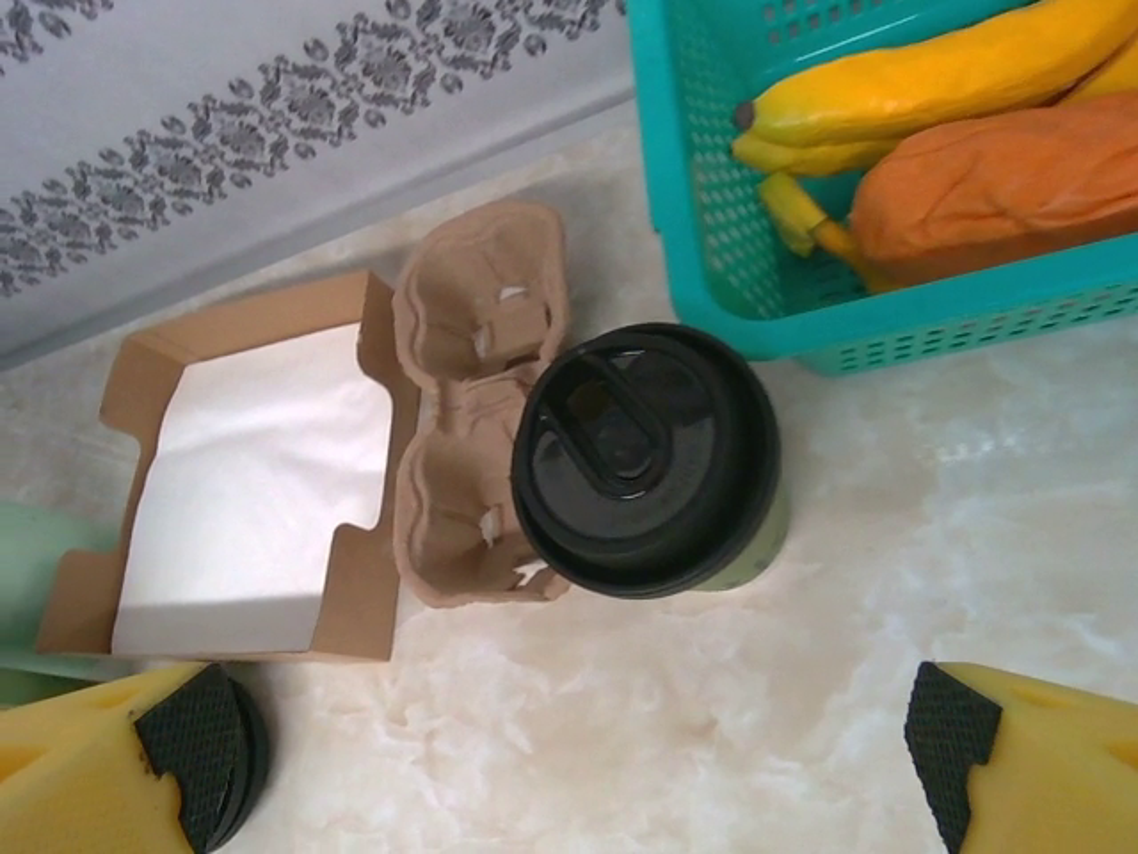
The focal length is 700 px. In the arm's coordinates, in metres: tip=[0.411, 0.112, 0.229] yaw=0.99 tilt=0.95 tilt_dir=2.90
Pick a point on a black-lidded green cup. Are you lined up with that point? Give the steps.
Black-lidded green cup: at (649, 463)
Going straight down, the gripper lands at: (803, 731)
Offset right in the image: about -0.016 m
Offset up in the image: about 0.071 m
Image right, in the arm's axes = (cos(yaw), sin(yaw)) = (cos(0.99), sin(0.99)) = (0.549, 0.836)
Image up, in the arm's axes = (-sin(yaw), cos(yaw)) = (-0.836, 0.549)
Move = offset right * image right + offset up * image up = -0.016 * (0.549, 0.836) + 0.071 * (-0.836, 0.549) = (-0.068, 0.026) m
New position = tip + move = (0.411, 0.112) + (-0.068, 0.026) = (0.343, 0.138) m
Length of the move = sqrt((-0.068)^2 + 0.026^2) = 0.073 m
Lined up (within 0.02 m)? 0.073 >= 0.02, so no
